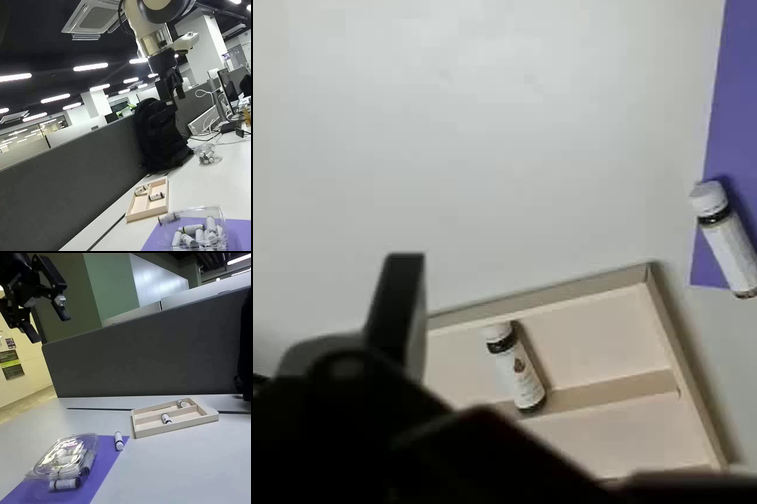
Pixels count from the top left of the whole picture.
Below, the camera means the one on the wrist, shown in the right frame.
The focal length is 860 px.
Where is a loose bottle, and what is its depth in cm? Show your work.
Pixel: (731, 240)
Edges: (700, 181), (756, 296)
Span in the image = sqrt((756 - 700)**2 + (296 - 181)**2) = 128 px
Actual span ~ 8.5 cm
Distance from the camera = focal length * actual span / span in the image = 860 * 8.5 / 128 = 57.1 cm
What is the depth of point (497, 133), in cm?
57.5
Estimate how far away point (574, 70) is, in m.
0.543
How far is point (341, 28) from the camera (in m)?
0.568
